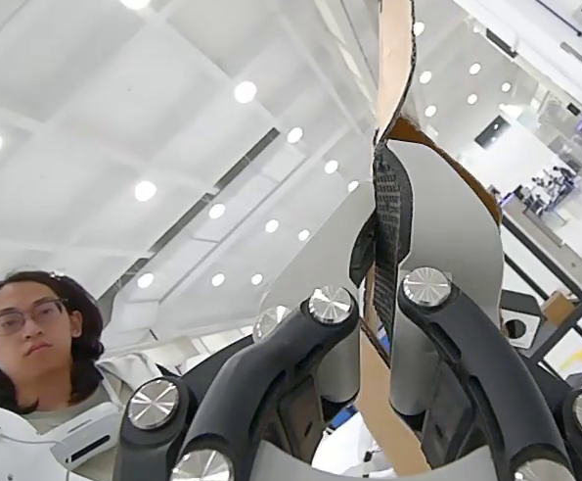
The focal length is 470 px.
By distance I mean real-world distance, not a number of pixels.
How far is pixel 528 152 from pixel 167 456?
5.564 m

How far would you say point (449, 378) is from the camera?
3.15 inches

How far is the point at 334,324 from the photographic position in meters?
0.089

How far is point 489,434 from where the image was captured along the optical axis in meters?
0.067

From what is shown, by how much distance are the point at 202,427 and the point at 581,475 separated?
0.054m

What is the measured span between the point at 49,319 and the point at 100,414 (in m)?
0.208

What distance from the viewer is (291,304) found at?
9.9cm

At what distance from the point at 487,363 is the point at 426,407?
0.024 m

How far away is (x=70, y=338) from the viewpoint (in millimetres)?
1002

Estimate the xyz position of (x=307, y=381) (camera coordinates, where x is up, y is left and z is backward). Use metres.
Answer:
(-0.025, -0.002, -0.089)

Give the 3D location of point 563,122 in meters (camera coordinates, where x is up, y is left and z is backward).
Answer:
(1.231, -2.932, -4.685)

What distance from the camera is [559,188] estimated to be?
15.701ft

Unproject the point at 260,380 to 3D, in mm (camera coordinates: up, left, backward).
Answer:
(-22, 5, -81)

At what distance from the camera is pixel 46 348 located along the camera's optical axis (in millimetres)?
955

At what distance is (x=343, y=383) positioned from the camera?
0.095m

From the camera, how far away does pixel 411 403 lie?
0.309 feet
